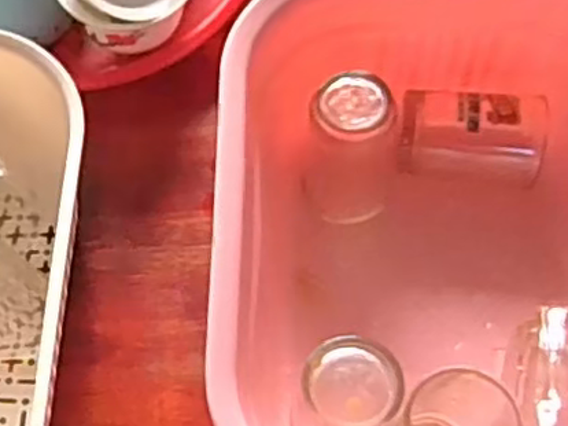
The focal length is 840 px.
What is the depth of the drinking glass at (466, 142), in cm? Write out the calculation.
Edge pixels: (402, 129), (545, 140)
Actual size ~ 8.6 cm
Size in the image = sqrt((545 - 402)**2 + (140 - 129)**2) = 143 px
Depth = focal length * actual size / size in the image = 840 * 8.6 / 143 = 50.5 cm
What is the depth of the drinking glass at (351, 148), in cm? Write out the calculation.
Edge pixels: (355, 72), (348, 224)
Actual size ~ 8.9 cm
Size in the image = sqrt((355 - 348)**2 + (224 - 72)**2) = 152 px
Depth = focal length * actual size / size in the image = 840 * 8.9 / 152 = 49.2 cm
